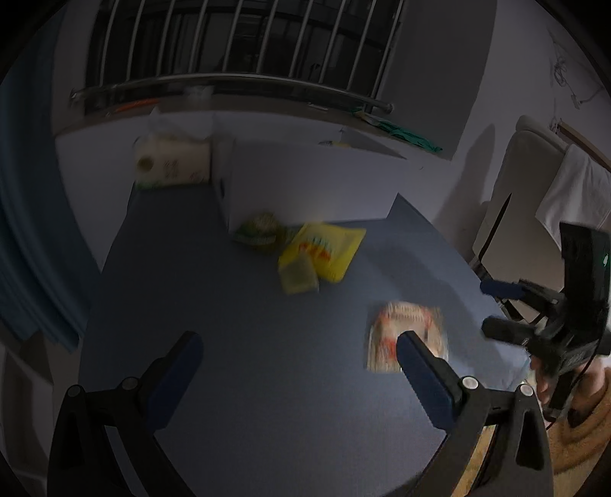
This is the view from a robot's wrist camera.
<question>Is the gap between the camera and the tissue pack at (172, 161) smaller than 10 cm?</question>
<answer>Nope.</answer>
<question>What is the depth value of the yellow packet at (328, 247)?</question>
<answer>It's about 25.7 cm away.</answer>
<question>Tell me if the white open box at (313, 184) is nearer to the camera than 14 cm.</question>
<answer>Nope.</answer>
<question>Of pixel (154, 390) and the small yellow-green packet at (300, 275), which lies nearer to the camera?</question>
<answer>Pixel (154, 390), by the look of it.</answer>
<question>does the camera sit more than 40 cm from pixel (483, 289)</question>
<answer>Nope.</answer>
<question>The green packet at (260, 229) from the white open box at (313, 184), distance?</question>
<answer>roughly 9.6 cm</answer>
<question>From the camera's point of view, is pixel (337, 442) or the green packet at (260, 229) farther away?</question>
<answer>Farther: the green packet at (260, 229)</answer>
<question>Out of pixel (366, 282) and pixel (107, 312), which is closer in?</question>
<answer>Pixel (107, 312).</answer>
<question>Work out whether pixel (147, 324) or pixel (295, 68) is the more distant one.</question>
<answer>Pixel (295, 68) lies farther out.</answer>
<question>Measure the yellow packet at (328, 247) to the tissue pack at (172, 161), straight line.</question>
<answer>They're about 28.2 cm apart.</answer>
